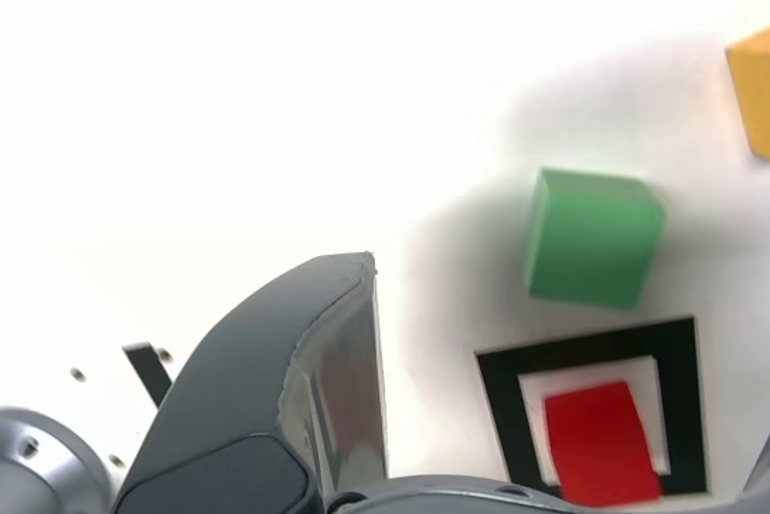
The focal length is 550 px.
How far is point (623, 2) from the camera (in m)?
0.19
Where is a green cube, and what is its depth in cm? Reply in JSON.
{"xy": [596, 224], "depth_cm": 19.0}
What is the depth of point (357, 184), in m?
0.24
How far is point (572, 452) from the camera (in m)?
0.24
